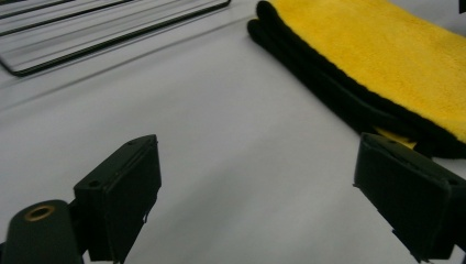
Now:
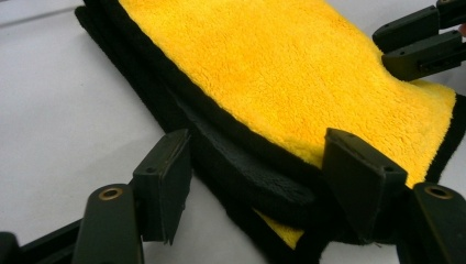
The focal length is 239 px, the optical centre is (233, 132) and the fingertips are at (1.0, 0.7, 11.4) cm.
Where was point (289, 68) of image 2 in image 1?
[385, 53]
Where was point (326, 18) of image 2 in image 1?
[402, 20]
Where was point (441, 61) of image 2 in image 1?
out of view
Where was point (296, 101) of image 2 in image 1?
[394, 72]
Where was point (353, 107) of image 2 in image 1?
[434, 77]
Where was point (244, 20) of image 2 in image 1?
[348, 24]
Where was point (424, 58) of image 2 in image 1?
out of view
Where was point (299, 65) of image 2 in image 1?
[391, 51]
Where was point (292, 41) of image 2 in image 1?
[383, 36]
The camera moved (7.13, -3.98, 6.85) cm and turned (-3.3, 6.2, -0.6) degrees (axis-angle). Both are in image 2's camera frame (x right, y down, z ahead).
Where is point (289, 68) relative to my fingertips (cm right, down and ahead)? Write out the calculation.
Same point in image 1: (385, 53)
Lens distortion: small
Without the rotation = (385, 53) rotated by (3.3, -6.2, 0.6) degrees = (354, 44)
Shift in x = 354 - 289 = 65 px
Pixels from centre = 354 - 233 = 121 px
Depth = (focal length * move right - pixels from centre * move ahead) / shift = (239 * 7.13 - 121 * 6.85) / 65 = (1704.07 - 828.85) / 65 = 875.22 / 65 = 13.5 cm
Right of the camera = (x - centre x) * depth / focal length = (289 - 233) * 13.5 / 239 = 3.2 cm
Down from the camera = (y - centre y) * depth / focal length = (68 - 132) * 13.5 / 239 = -3.6 cm
From the fingertips = (right, down, depth) - fingertips = (3.2, -3.6, 13.5) - (1.0, 0.7, 11.4) = (2.2, -4.3, 2.1) cm
Between the fingers? no
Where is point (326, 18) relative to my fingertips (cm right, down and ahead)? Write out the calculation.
Same point in image 1: (402, 20)
Lens distortion: small
Without the rotation = (402, 20) rotated by (3.3, -6.2, 0.6) degrees = (371, 13)
Shift in x = 371 - 326 = 45 px
Pixels from centre = 371 - 233 = 138 px
Depth = (focal length * move right - pixels from centre * move ahead) / shift = (239 * 7.13 - 138 * 6.85) / 45 = (1704.07 - 945.3) / 45 = 758.77 / 45 = 16.9 cm
Right of the camera = (x - centre x) * depth / focal length = (326 - 233) * 16.9 / 239 = 6.6 cm
Down from the camera = (y - centre y) * depth / focal length = (18 - 132) * 16.9 / 239 = -8.1 cm
From the fingertips = (right, down, depth) - fingertips = (6.6, -8.1, 16.9) - (1.0, 0.7, 11.4) = (5.6, -8.8, 5.5) cm
Between the fingers? no
